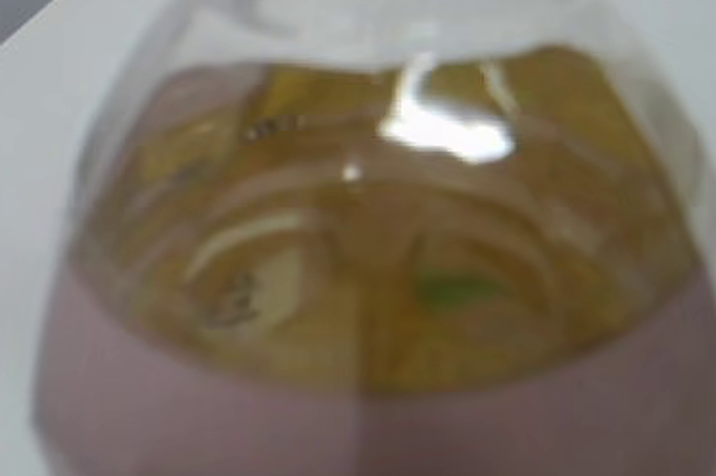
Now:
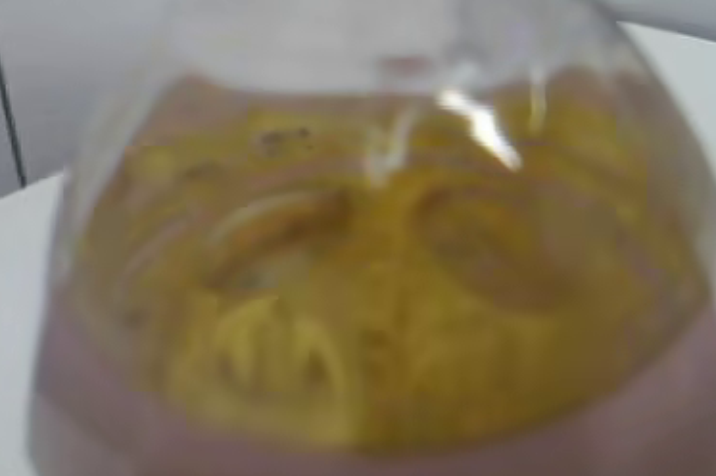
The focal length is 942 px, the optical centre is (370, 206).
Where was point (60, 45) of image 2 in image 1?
out of view
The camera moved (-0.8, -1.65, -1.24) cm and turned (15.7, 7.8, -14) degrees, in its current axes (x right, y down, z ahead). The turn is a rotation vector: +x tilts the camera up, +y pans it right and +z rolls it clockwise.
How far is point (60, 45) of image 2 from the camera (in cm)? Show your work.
Match in image 1: out of view, so can't triangulate
Depth: about 60.1 cm
